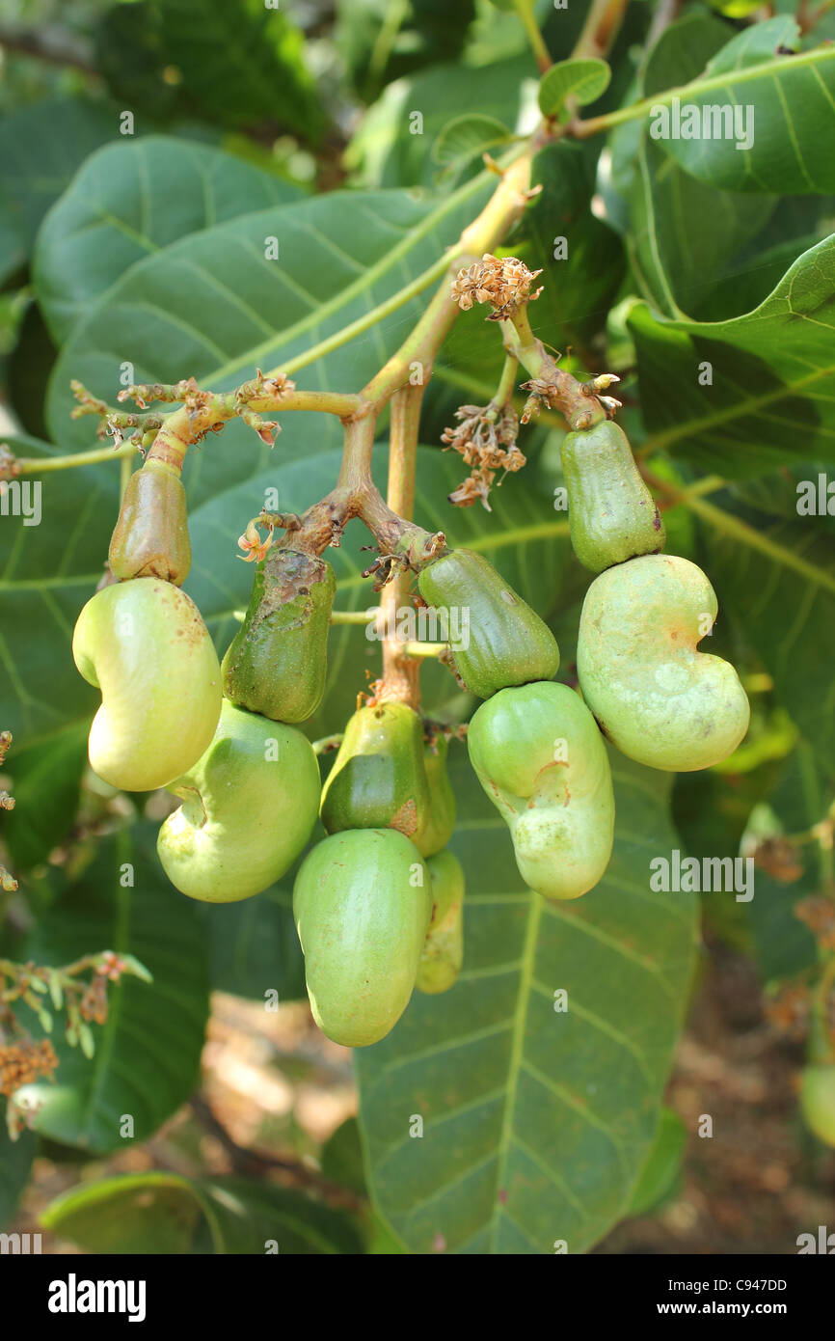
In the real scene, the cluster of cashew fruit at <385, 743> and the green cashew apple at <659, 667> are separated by 5.4 cm, point to point.
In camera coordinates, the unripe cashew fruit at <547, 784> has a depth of 27.7 cm.
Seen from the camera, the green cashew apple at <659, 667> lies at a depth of 27.4 cm.
